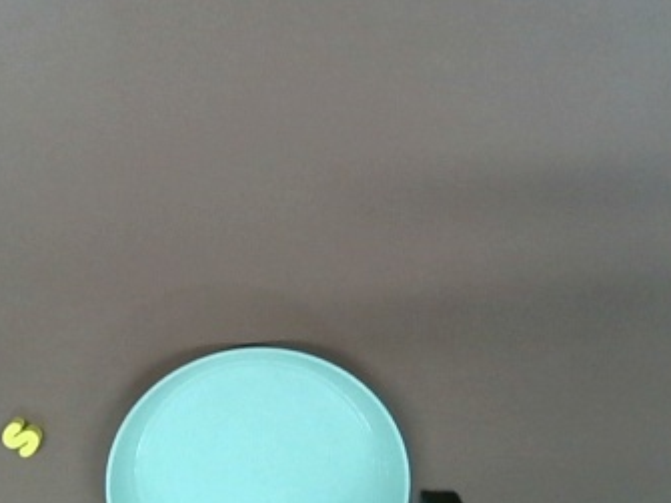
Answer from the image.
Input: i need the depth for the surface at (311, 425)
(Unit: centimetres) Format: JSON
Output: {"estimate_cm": 52.0}
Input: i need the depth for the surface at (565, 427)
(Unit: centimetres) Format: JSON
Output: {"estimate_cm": 54.5}
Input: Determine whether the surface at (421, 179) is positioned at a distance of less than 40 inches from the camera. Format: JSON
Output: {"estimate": true}
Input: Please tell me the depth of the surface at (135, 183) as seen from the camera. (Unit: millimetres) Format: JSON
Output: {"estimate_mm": 469}
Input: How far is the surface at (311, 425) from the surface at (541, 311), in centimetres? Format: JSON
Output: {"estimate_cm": 16.8}
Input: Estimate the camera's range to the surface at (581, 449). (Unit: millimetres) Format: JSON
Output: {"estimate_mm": 550}
